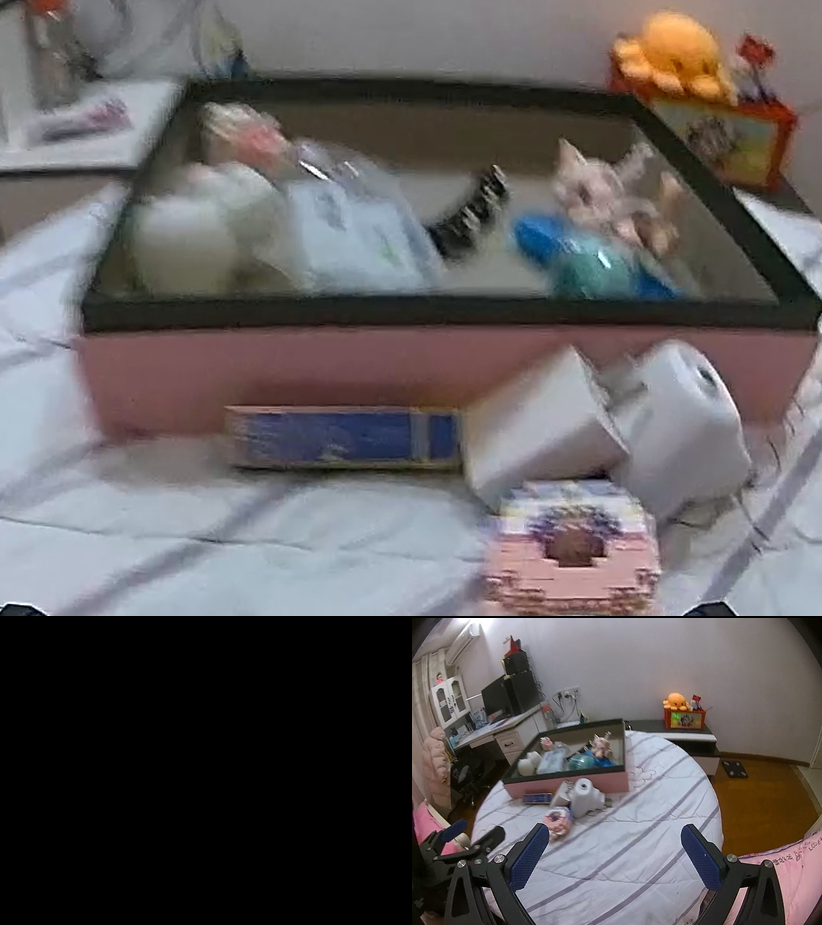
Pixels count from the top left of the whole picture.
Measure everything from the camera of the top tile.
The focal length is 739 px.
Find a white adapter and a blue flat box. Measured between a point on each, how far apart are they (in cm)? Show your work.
White adapter: at (539, 417), depth ≈ 23.4 cm
Blue flat box: at (341, 436), depth ≈ 24.9 cm
Offset in the image plane ≈ 6.4 cm
Depth offset = 24.9 − 23.4 = 1.5 cm
Distance = √(offset in the image plane² + depth offset²) = √(6.4² + 1.5²) = 6.6 cm
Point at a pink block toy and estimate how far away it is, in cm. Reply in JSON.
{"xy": [571, 571], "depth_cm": 20.0}
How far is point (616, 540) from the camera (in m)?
0.205
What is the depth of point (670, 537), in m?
0.233
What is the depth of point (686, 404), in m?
0.215
